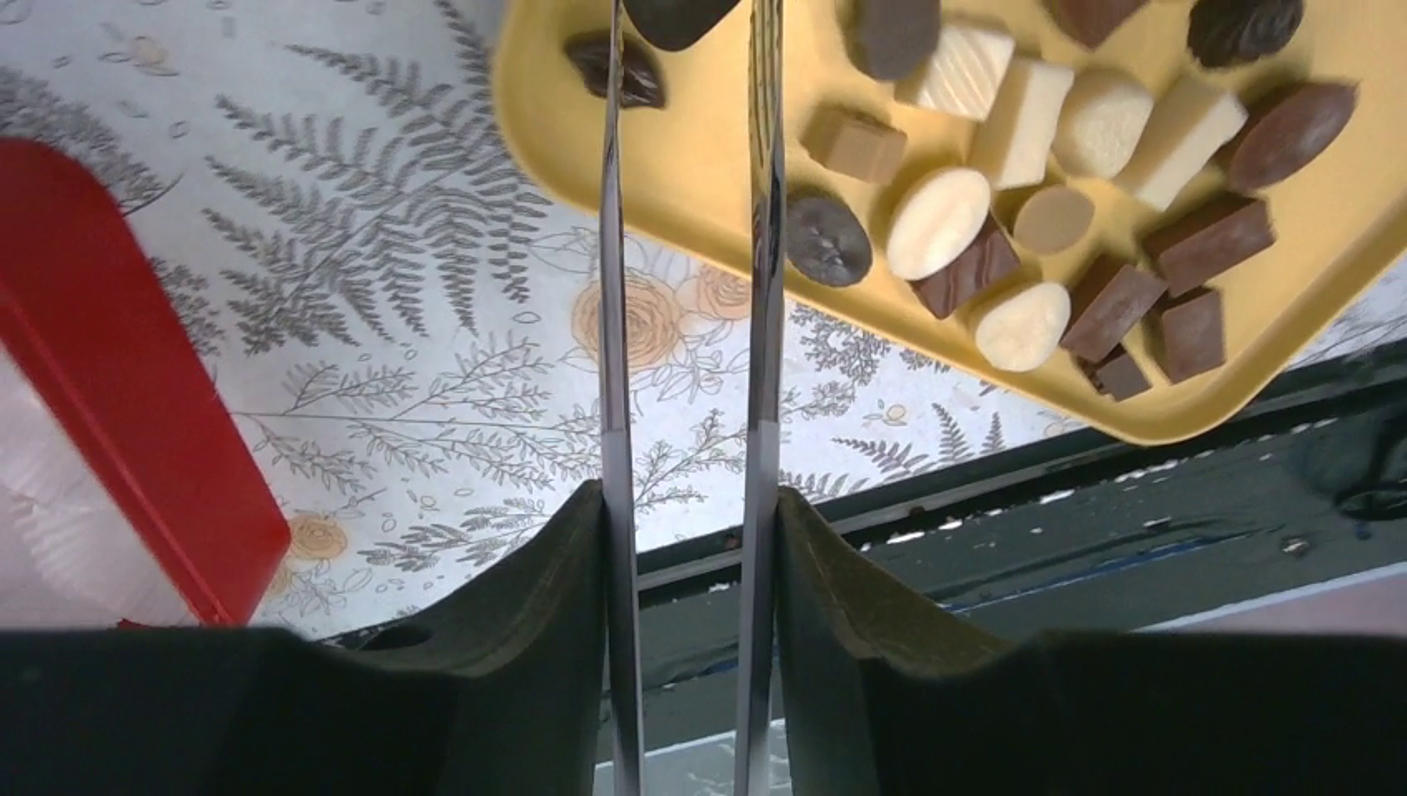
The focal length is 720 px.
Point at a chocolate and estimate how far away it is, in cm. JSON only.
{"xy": [1218, 236], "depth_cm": 23.7}
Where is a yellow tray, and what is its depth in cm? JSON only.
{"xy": [1336, 206], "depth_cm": 25.1}
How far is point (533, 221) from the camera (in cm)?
23.7
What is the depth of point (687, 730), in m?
0.410
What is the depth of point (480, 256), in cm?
24.2
